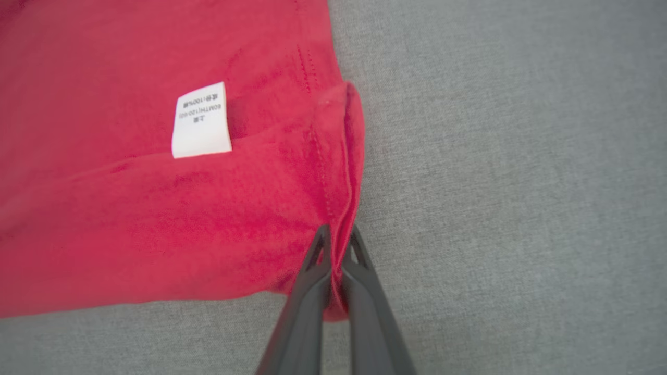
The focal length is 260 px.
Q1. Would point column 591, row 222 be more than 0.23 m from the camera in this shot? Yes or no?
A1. No

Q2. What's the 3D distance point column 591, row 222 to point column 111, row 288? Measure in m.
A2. Roughly 0.222 m

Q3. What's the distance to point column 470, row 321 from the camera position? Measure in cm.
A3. Roughly 11.2 cm

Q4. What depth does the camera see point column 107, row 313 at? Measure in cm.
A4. Roughly 12.4 cm

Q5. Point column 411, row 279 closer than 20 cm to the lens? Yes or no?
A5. Yes

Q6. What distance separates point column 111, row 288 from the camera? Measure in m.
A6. Roughly 0.117 m

